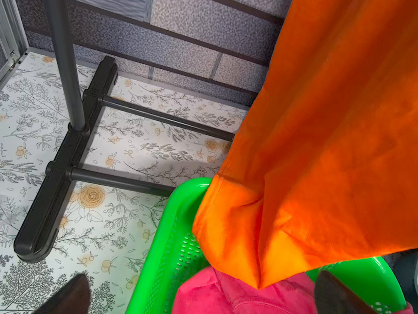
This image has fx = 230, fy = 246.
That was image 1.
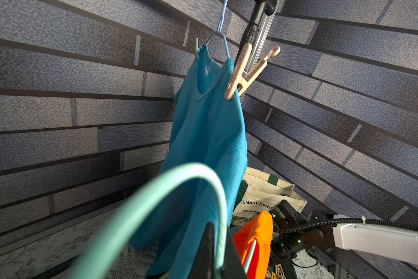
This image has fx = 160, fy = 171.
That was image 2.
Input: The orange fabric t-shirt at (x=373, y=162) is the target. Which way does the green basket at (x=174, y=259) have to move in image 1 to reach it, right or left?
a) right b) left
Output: a
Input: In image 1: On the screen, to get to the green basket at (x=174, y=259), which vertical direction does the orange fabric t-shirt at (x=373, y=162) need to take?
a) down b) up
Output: a
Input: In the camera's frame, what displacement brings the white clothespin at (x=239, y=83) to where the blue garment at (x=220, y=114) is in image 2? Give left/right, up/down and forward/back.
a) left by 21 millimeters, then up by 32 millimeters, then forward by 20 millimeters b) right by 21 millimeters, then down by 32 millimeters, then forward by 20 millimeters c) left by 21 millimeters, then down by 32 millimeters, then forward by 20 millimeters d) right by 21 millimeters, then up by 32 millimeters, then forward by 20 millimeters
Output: c
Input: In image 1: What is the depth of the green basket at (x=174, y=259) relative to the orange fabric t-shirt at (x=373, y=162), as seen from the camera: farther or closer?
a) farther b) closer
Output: a
